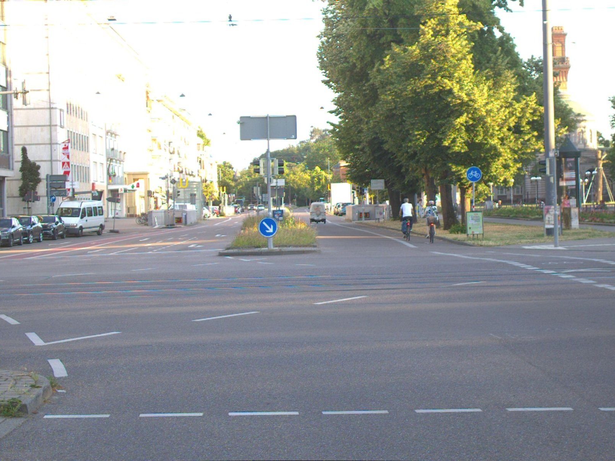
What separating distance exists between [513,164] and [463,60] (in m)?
5.36

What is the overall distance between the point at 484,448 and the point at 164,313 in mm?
10402

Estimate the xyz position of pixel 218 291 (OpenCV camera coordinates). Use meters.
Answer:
(-1.58, 1.07, 23.36)

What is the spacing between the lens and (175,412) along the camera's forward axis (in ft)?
33.7

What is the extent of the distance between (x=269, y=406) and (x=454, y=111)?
5161cm

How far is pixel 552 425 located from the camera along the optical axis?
9.43 meters

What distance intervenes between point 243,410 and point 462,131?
48.3 meters

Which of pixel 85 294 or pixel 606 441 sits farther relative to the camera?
pixel 85 294

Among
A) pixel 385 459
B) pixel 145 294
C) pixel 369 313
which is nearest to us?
pixel 385 459

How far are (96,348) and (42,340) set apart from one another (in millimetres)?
1195

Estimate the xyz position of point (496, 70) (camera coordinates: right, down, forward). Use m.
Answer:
(9.90, -8.37, 69.11)

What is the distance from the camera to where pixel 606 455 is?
8.39 meters

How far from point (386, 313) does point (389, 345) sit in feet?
12.0

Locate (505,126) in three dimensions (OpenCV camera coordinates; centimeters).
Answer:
(873, -454, 5820)

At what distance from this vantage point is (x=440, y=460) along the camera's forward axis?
27.0 feet

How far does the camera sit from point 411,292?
2188 cm

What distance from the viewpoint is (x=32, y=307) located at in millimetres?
19924

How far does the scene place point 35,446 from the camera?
873cm

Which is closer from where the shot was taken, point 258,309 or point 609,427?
point 609,427

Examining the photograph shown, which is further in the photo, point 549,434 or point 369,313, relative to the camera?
point 369,313

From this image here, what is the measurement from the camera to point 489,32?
68.2m

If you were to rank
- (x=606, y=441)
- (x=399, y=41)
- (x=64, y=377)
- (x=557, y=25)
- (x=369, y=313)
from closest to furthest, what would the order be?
1. (x=606, y=441)
2. (x=64, y=377)
3. (x=369, y=313)
4. (x=557, y=25)
5. (x=399, y=41)

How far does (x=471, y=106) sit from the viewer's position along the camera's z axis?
187 feet
